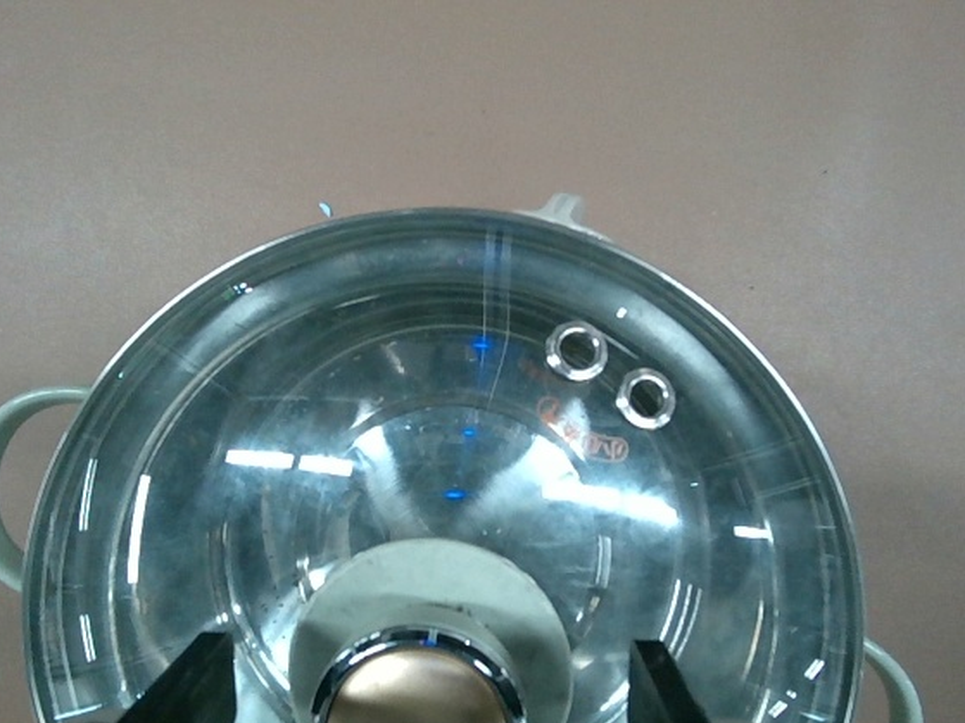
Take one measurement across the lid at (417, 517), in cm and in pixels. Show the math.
Actual size ≈ 22.5 cm
Endpoints: (35, 516), (848, 520)
Size in pixels = √((848 − 35)² + (520 − 516)²) = 813 px
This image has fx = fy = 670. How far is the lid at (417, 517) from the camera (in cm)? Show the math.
Depth = focal length × actual size / size in pixels = 670 × 22.5 / 813 = 18.5 cm
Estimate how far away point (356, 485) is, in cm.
21.2
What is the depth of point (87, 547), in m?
0.20
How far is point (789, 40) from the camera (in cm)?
30.1
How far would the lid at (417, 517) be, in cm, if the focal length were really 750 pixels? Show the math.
Depth = focal length × actual size / size in pixels = 750 × 22.5 / 813 = 20.8 cm
